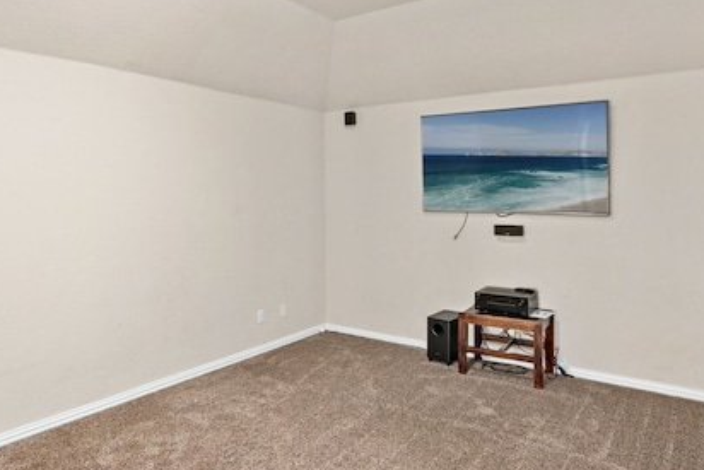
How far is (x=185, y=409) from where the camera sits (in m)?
3.53

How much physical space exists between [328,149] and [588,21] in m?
2.55

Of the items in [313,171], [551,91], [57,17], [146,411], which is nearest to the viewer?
[57,17]

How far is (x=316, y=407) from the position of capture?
360 centimetres

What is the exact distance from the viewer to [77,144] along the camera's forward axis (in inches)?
129

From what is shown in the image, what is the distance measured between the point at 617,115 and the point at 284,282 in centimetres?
297

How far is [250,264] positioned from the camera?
460 cm

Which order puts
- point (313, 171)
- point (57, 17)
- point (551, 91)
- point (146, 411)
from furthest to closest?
point (313, 171), point (551, 91), point (146, 411), point (57, 17)

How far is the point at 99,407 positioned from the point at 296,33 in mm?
2987

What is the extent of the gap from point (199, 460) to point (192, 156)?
2149 millimetres

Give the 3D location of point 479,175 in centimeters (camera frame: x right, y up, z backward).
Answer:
(103, 50, -459)

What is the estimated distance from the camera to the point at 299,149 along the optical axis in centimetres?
508

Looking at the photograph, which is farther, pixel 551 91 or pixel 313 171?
pixel 313 171

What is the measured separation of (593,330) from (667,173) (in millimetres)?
1225

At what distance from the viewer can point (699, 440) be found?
327 cm

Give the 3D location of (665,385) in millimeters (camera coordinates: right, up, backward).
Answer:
(2105, -1002, -4009)

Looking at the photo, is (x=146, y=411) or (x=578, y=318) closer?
(x=146, y=411)

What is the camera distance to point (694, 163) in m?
3.80

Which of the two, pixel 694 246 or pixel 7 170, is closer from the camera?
pixel 7 170

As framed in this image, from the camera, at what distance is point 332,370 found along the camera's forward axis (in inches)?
171

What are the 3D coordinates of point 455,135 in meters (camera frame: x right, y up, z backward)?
(0.86, 0.85, -4.67)

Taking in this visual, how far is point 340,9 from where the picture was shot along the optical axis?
13.0ft

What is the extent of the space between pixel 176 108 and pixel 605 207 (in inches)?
126
